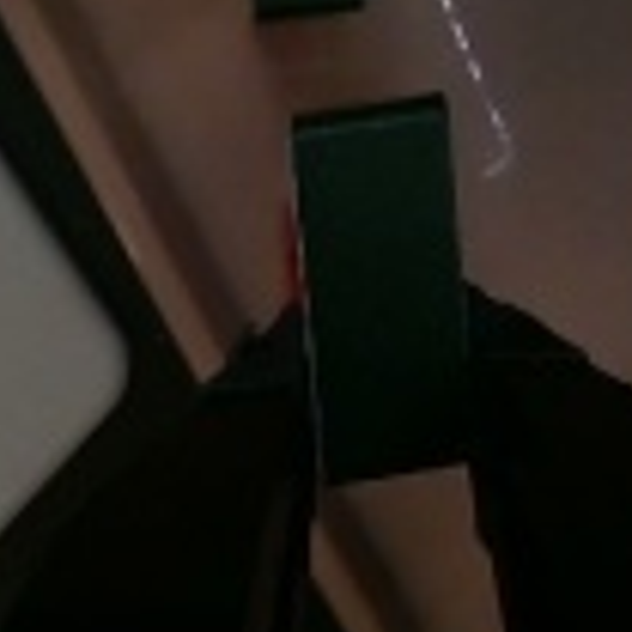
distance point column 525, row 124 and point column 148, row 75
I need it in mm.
80 millimetres.
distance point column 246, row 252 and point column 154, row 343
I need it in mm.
24 millimetres.
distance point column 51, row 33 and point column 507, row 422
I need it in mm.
113 millimetres.
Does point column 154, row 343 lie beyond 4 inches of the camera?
Yes.
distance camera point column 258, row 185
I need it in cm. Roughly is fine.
20 centimetres.
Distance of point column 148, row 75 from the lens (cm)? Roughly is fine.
19 centimetres.
